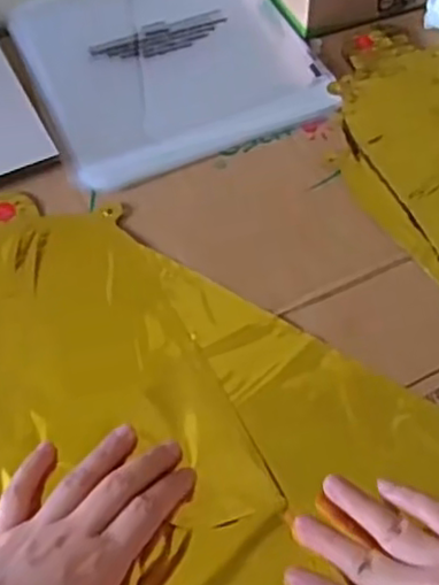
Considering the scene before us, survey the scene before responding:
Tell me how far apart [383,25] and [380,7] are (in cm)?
1.6

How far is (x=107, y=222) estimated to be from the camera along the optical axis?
533 mm

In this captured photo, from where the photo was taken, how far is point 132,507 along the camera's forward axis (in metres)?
0.41

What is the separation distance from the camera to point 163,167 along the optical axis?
0.57 meters

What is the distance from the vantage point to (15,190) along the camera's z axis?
0.55 m

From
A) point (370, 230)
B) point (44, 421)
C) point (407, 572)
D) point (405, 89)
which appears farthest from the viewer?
point (405, 89)

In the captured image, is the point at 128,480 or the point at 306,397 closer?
the point at 128,480

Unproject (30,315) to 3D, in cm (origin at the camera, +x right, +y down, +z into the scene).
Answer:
(-11.6, 1.3, 49.0)

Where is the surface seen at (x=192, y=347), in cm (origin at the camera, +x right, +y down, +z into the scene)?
(-1.6, 3.2, 47.8)

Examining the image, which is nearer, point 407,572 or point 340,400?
point 407,572

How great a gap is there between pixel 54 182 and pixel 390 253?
237mm

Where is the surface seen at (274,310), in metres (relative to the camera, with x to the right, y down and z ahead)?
(0.035, 0.011, 0.497)

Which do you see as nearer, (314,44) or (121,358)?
(121,358)

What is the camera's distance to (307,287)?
50.5 cm

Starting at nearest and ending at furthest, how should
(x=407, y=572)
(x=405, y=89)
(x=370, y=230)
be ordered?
1. (x=407, y=572)
2. (x=370, y=230)
3. (x=405, y=89)

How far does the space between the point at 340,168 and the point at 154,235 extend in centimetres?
14.5

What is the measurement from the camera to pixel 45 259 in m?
0.51

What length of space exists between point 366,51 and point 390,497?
1.189 ft

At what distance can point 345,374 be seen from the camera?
18.71 inches

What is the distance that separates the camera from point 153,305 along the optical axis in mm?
493

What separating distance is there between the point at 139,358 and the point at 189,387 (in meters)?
0.04

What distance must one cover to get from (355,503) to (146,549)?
11.2cm

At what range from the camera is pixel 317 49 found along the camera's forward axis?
632 millimetres
